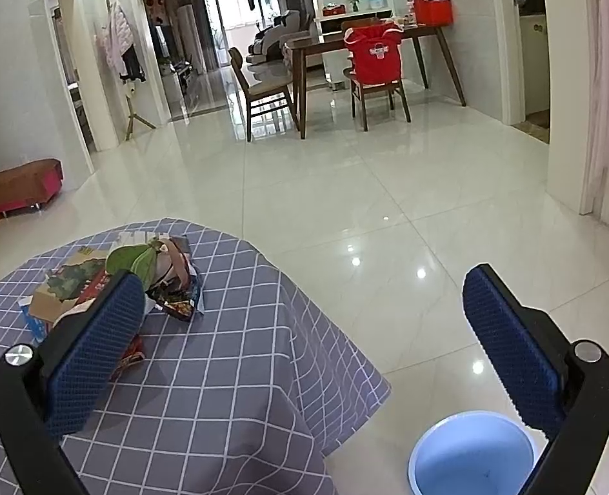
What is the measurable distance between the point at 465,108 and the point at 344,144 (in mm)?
1184

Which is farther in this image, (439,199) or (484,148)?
(484,148)

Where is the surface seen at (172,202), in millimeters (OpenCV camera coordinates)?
(-860, -269, 2495)

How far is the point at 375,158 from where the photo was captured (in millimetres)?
2501

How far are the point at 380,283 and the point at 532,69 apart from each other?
212.2 cm

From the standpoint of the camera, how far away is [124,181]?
3.058 m

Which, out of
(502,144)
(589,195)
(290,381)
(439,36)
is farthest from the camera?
(439,36)

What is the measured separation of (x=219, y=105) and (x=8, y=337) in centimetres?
467.2

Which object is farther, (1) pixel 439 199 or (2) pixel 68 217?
(2) pixel 68 217

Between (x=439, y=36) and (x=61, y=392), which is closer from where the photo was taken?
(x=61, y=392)

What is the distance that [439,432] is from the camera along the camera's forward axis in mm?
698

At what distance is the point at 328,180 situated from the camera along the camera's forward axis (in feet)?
7.720

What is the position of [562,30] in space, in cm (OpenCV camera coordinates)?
(108.8, -83.0, 121.0)

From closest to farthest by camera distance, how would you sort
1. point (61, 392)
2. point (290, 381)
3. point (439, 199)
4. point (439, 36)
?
1. point (61, 392)
2. point (290, 381)
3. point (439, 199)
4. point (439, 36)

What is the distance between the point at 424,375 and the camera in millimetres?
1099

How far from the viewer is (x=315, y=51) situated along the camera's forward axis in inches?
113.08

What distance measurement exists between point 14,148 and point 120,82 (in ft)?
5.522

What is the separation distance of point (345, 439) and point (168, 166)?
295.5cm

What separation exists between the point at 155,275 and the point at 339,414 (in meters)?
0.334

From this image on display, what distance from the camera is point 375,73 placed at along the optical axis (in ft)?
8.971

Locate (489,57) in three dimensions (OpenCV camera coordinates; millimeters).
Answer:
(1379, -1321, 2441)

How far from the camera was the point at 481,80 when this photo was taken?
2.678m

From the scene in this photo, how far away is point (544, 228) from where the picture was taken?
1.514 meters
